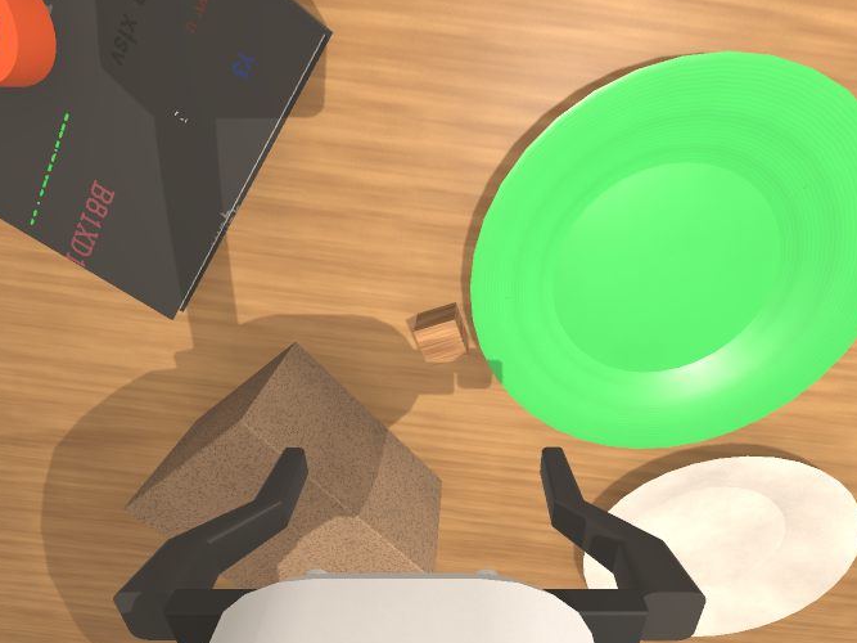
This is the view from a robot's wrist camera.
* **left/right shift for the cube at pixel (442, 335) (centimeters; use signs: + is right):** 0.4
* **in-plane offset from the tool axis to the spot at pixel (477, 219) (centimeters; use signs: + is right and up):** (2.1, 5.1)
* **forward distance from the fingertips along the gripper's pointing direction to the cube at pixel (442, 335) (centimeters):** 9.8
* **distance from camera to the spot at pixel (255, 374) (centimeters):** 28.2
